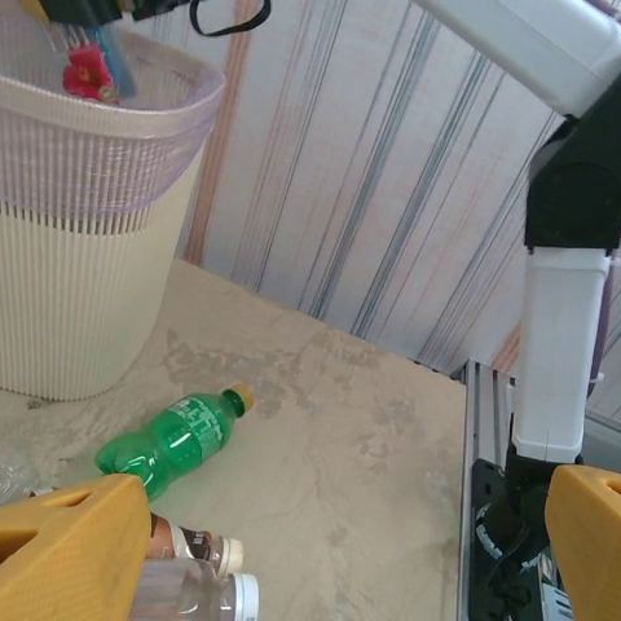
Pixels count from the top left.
Are both of these false from the camera's view: 'the green bottle near (x=170, y=434) is right of the gripper' and 'the gripper is left of the green bottle near (x=170, y=434)'? -> yes
Scanning the photo from its left edge to its right, does the centre come after or before the bin near (x=47, y=298)? -> after
